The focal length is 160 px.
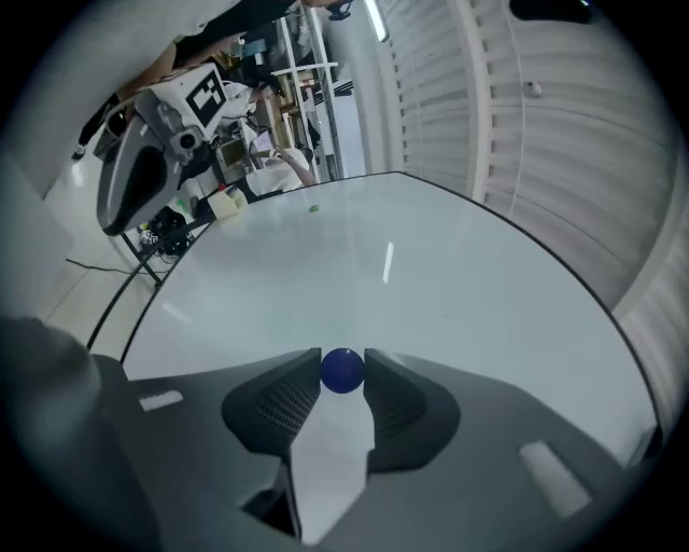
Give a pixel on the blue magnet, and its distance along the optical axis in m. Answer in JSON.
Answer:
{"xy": [341, 370], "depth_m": 0.097}

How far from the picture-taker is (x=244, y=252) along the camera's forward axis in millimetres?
328

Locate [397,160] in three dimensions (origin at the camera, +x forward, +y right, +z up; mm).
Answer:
(2383, 911, 1936)

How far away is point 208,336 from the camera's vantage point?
188 millimetres

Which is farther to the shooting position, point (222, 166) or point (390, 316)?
point (222, 166)

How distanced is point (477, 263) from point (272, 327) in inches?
12.41

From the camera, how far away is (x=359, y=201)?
453 mm

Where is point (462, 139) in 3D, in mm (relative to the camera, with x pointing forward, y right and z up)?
(1208, 1255, 1425)

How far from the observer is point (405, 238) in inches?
11.32

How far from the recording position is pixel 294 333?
0.597 ft

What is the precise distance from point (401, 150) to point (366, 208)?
9.189 ft

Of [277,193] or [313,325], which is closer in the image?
[313,325]

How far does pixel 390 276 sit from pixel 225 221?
0.629 meters

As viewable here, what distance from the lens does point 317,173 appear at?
2365mm

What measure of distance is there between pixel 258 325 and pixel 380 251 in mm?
215

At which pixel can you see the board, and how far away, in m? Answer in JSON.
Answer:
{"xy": [431, 290], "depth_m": 0.197}

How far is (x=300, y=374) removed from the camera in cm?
8.3

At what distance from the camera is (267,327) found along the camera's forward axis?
19.2 centimetres

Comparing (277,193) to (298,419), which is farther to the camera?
(277,193)
